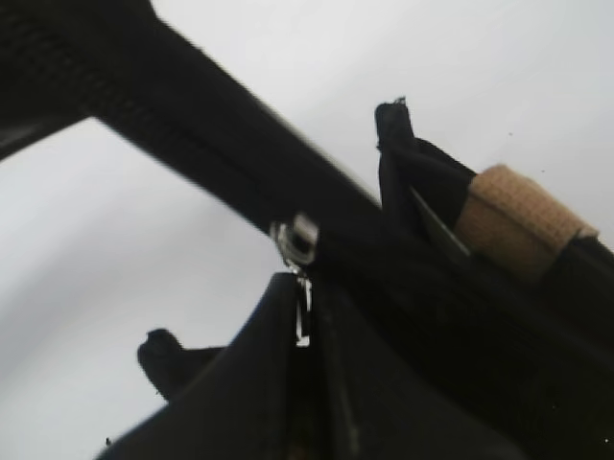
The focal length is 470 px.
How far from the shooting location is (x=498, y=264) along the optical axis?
12.9 centimetres

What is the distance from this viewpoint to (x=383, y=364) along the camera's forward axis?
7.8 cm

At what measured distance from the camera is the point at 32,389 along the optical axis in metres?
0.325

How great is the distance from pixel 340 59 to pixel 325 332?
0.318m

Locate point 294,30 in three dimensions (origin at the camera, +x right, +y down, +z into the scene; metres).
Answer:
(-0.013, -0.153, 0.396)

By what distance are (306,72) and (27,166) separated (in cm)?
25.4

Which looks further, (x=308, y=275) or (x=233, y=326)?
(x=233, y=326)

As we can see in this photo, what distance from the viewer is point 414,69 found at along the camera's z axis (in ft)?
1.149

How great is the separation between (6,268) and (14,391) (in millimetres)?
97

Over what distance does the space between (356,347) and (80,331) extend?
30.8 centimetres

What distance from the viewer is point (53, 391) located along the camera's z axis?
1.051ft

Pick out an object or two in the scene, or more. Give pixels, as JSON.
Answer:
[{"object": "small silvery zipper", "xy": [304, 321]}]

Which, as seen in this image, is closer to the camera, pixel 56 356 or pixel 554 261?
pixel 554 261

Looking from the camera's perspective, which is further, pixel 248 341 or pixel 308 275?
pixel 308 275

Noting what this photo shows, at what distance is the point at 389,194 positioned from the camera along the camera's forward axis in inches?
5.54

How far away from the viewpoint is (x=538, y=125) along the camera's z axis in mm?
307

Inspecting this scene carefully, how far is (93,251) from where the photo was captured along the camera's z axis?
0.357 metres

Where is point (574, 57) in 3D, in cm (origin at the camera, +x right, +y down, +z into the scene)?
(17.9, -10.4, 32.0)
